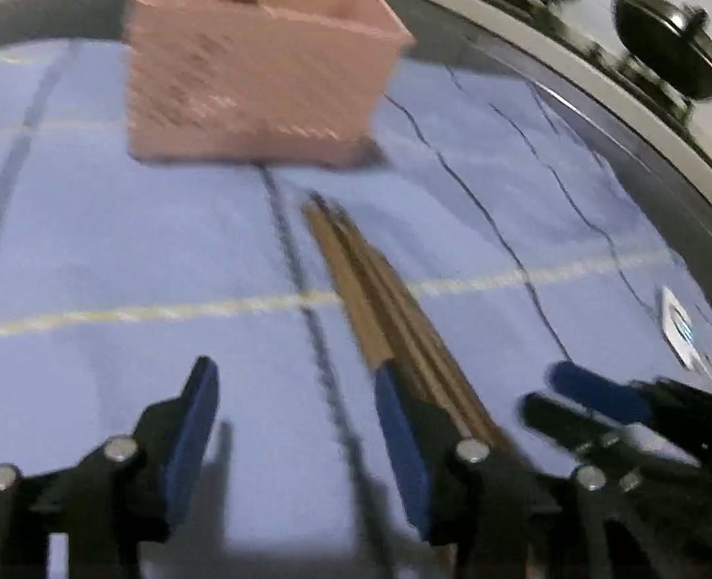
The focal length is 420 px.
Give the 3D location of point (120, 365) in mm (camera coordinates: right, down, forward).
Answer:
(-95, 32, 149)

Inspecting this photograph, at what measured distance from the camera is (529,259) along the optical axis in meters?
0.298

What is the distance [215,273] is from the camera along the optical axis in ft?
0.636

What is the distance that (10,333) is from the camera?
0.132m

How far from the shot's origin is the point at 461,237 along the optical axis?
0.281 metres

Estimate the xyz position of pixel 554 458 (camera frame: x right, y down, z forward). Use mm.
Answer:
(116, 95, 205)

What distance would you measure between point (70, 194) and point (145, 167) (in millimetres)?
50

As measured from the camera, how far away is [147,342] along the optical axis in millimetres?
160

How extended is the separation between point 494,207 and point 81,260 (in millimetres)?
295

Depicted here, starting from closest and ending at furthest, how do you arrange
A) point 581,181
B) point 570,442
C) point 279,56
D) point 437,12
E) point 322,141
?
point 570,442, point 279,56, point 322,141, point 581,181, point 437,12

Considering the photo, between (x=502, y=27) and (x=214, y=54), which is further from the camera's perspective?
(x=502, y=27)

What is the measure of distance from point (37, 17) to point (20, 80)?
0.307 meters

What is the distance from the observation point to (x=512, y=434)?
203mm

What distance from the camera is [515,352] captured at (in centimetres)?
23.8

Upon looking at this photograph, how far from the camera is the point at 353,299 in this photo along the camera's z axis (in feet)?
0.699

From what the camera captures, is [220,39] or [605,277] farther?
[605,277]

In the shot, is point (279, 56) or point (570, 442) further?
point (279, 56)

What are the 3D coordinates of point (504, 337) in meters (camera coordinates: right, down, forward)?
(0.091, 0.029, 0.242)

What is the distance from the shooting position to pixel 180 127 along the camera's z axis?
0.211 m

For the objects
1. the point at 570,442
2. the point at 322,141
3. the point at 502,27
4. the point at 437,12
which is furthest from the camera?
the point at 437,12

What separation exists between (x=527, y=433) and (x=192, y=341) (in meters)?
0.179

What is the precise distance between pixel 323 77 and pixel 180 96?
0.271 feet

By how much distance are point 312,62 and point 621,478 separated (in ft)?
0.813
